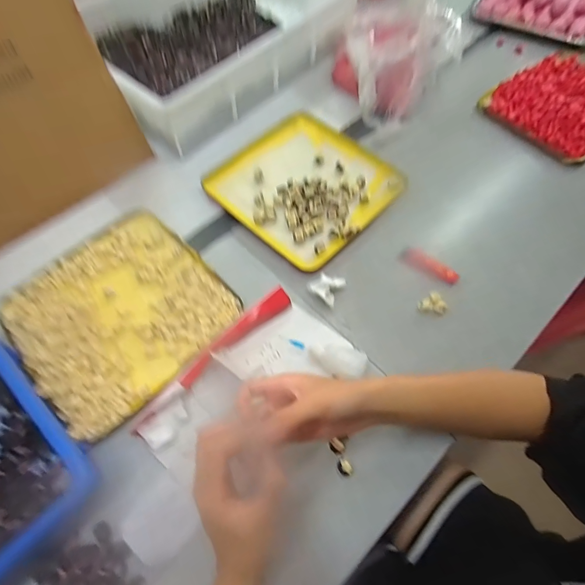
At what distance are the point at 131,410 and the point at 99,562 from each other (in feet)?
0.454

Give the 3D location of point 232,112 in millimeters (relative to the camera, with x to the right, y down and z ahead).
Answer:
(-105, -304, 564)

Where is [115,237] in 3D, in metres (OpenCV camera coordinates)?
(-0.252, -0.077, 0.452)

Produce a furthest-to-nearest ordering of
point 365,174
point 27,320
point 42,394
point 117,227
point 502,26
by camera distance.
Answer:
point 502,26 > point 365,174 > point 117,227 > point 27,320 > point 42,394

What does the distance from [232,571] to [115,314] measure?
310 mm

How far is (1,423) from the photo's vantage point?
1.127 ft

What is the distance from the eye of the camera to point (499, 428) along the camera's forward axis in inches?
12.95

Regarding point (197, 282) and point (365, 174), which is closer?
point (197, 282)

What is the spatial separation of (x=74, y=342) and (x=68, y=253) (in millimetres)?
130

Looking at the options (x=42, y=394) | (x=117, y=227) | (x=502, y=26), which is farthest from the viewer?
(x=502, y=26)

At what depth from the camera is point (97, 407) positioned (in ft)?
1.148

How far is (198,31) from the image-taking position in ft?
2.247

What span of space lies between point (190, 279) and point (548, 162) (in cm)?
60.9

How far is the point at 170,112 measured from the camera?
476mm

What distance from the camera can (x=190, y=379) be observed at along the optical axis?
0.363 m

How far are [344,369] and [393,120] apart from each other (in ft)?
1.466

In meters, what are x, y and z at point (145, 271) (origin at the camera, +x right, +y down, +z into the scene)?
(-0.203, -0.028, 0.439)

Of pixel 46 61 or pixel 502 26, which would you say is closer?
pixel 46 61

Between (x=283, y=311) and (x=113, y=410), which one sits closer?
(x=113, y=410)

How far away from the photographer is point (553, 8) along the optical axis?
0.705 m

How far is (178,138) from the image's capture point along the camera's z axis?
0.512 metres

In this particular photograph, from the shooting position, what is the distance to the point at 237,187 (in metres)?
0.534

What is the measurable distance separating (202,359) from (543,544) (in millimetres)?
493
